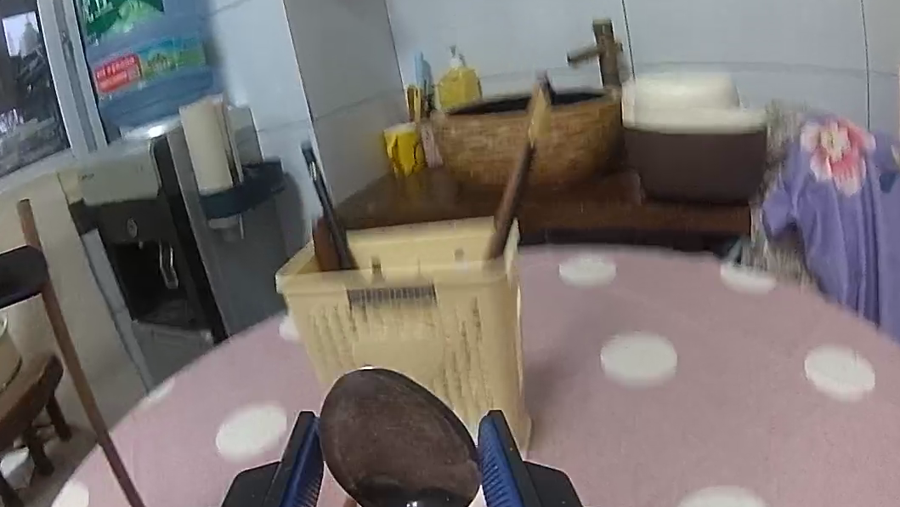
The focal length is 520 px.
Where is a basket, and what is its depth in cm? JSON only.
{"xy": [427, 309], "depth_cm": 28.8}
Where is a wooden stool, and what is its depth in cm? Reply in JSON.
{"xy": [11, 417], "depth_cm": 50.5}
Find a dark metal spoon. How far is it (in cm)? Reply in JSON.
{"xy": [393, 443], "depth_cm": 11.4}
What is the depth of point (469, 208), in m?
0.865
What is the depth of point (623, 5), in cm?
95.0
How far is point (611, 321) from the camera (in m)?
0.470
